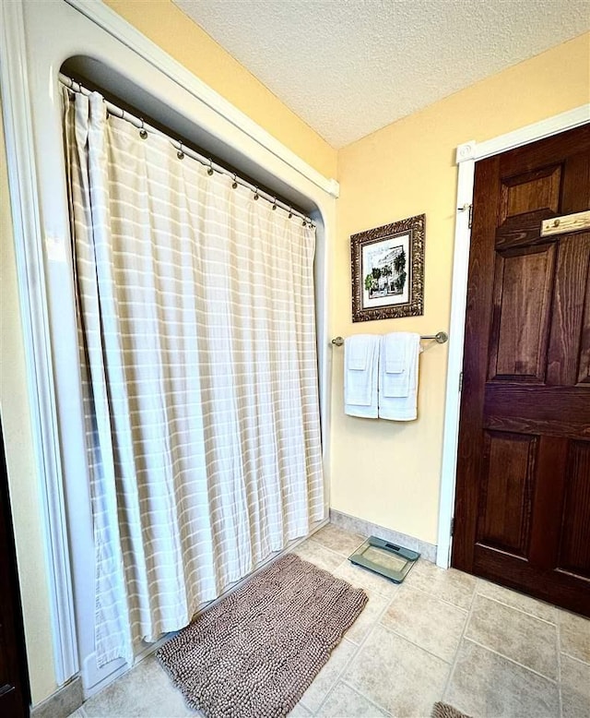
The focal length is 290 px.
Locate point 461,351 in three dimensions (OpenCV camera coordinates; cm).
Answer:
(83, -4, 143)

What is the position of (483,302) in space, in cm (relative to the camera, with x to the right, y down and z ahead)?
(89, -27, 136)

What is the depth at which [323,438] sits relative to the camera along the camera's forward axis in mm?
1856

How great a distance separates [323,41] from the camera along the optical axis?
1.16 m

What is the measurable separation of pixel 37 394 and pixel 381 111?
6.37 ft

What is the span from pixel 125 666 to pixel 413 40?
2.59 metres

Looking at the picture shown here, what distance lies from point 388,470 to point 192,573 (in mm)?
1124

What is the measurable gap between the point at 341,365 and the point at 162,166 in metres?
1.35

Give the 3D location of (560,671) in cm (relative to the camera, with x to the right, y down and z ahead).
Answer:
(93, 110, 101)

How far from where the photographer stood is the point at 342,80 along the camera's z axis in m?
1.33

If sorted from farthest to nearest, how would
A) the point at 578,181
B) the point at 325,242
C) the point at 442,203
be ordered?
1. the point at 325,242
2. the point at 442,203
3. the point at 578,181

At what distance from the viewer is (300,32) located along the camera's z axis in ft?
3.69

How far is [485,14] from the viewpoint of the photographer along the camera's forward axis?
106 centimetres

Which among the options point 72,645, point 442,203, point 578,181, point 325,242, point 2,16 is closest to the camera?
point 2,16

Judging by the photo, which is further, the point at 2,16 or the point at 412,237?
the point at 412,237

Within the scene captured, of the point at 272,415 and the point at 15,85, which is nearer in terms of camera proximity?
the point at 15,85

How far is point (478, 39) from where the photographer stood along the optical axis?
1144 millimetres

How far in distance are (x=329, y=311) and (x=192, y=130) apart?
1114 millimetres

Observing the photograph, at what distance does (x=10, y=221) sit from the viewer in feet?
2.45

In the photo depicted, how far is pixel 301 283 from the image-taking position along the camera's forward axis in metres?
1.69

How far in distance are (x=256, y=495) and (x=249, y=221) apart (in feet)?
4.35

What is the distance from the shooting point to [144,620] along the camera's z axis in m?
1.01
